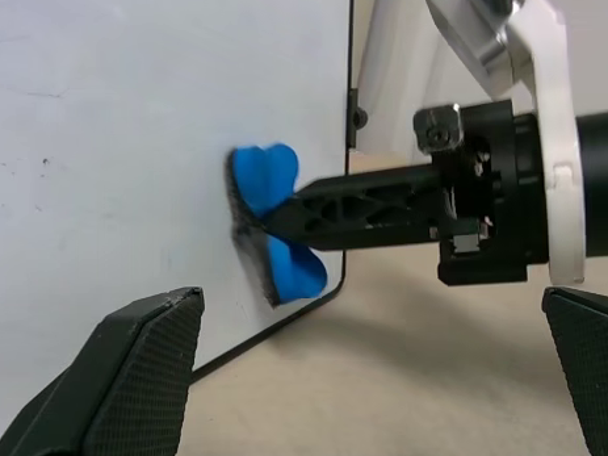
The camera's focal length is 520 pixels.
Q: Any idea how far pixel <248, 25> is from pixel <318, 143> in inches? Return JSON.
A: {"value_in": 2.8}
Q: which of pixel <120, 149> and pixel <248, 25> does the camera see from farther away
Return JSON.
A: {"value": "pixel <248, 25>"}
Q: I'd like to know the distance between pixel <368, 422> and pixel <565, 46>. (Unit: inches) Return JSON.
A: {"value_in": 6.0}
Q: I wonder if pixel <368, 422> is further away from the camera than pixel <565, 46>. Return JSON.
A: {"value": true}
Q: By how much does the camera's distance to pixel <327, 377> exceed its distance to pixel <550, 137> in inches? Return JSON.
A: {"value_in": 3.3}
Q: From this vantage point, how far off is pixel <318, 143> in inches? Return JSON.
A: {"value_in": 10.2}
